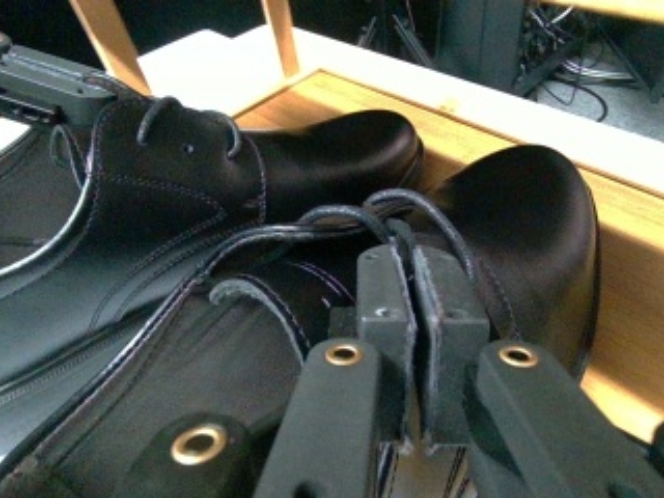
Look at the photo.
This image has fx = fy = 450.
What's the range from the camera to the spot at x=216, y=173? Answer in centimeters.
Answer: 18.4 cm.
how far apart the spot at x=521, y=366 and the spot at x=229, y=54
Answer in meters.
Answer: 0.508 m.
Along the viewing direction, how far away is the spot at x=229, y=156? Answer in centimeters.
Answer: 18.9 cm.
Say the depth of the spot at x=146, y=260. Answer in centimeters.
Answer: 16.4 cm.
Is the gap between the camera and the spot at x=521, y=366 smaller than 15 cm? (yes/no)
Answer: Yes.
